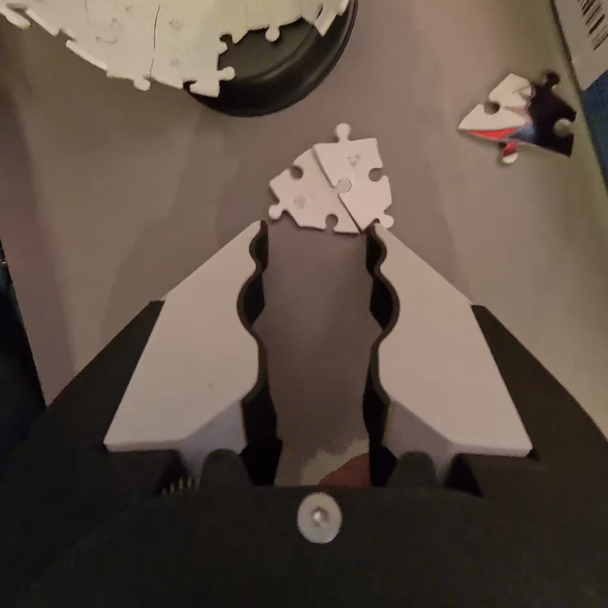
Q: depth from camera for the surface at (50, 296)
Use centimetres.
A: about 20.2 centimeters
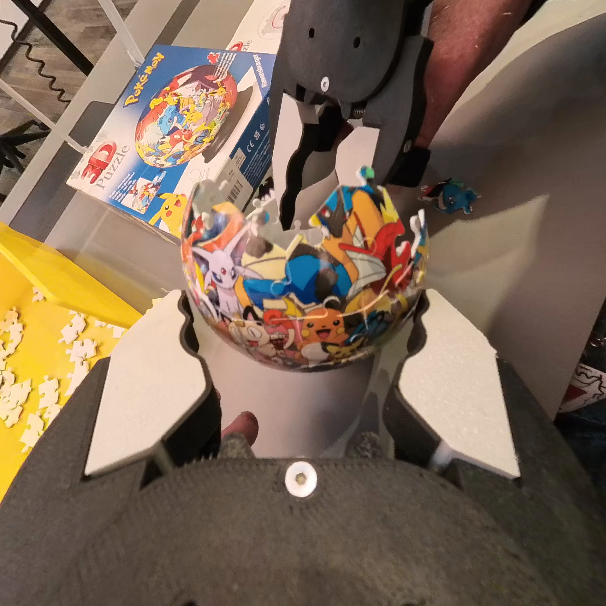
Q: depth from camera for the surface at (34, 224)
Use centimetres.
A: about 38.5 centimeters
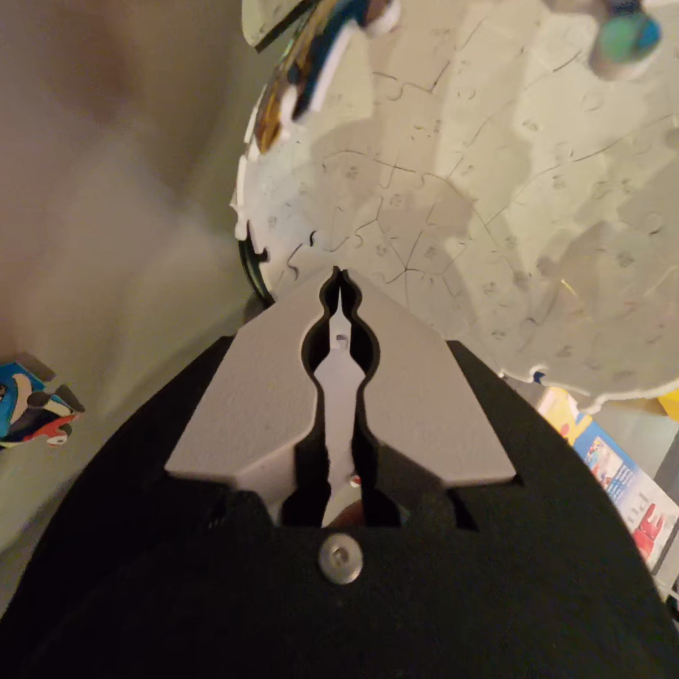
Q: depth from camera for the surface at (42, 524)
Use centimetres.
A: about 13.7 centimeters
